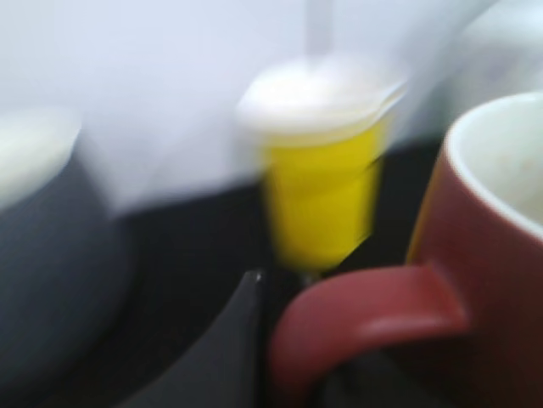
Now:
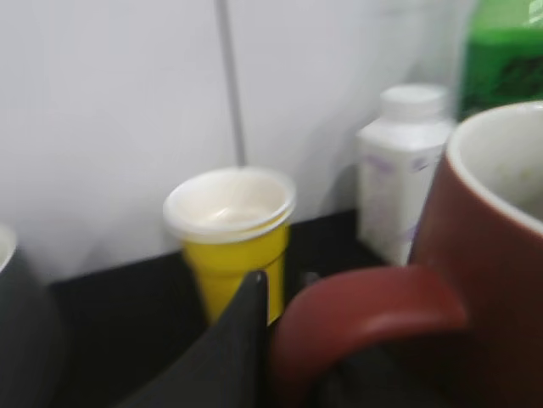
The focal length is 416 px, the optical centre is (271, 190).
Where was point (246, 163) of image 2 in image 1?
hidden
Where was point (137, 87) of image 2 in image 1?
out of view
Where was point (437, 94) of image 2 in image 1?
out of view
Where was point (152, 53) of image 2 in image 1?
out of view
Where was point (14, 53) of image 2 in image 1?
out of view
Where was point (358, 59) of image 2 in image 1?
out of view
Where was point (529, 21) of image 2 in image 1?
out of view
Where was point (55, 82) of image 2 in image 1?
out of view
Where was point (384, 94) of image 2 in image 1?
out of view
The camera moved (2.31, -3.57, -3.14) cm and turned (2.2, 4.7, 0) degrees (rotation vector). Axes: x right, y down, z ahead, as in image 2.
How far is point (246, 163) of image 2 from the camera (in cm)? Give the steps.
Same point in image 1: hidden, so can't triangulate
Depth ≈ 32.2 cm
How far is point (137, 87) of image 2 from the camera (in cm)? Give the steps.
Same point in image 1: out of view, so can't triangulate
Depth ≈ 27.4 cm
